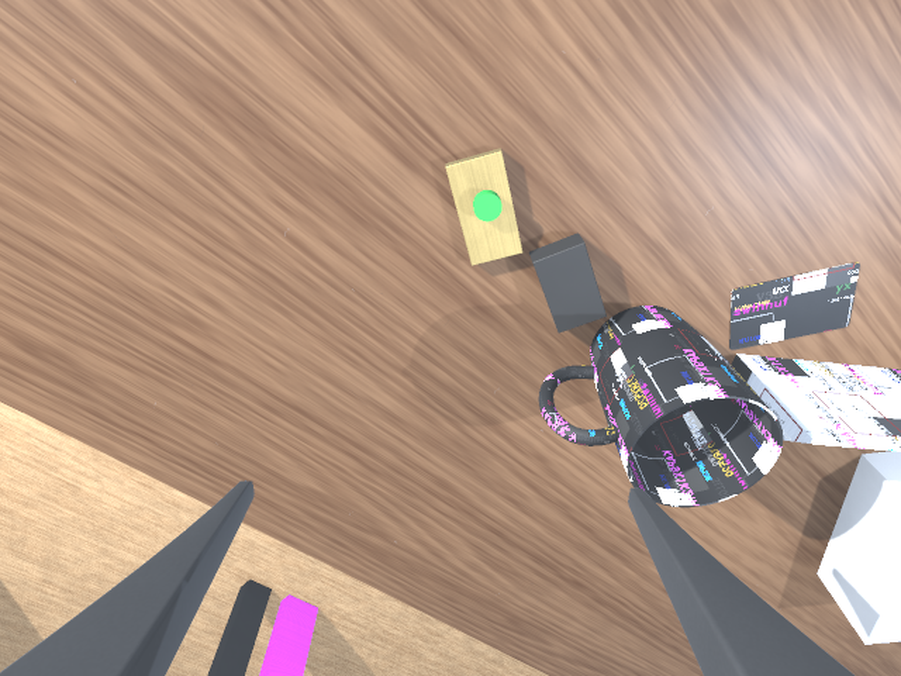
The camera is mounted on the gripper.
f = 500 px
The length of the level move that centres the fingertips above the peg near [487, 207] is 3 cm.
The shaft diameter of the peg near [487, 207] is 2 cm.
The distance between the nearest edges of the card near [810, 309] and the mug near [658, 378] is 3 cm.
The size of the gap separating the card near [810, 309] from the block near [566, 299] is 9 cm.
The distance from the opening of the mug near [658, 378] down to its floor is 11 cm.
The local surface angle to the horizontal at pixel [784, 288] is 0 degrees.
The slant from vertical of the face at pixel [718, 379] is 0 degrees.
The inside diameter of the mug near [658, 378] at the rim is 8 cm.
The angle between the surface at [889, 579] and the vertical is 1 degree.
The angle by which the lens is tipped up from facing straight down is 31 degrees.
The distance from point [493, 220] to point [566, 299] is 7 cm.
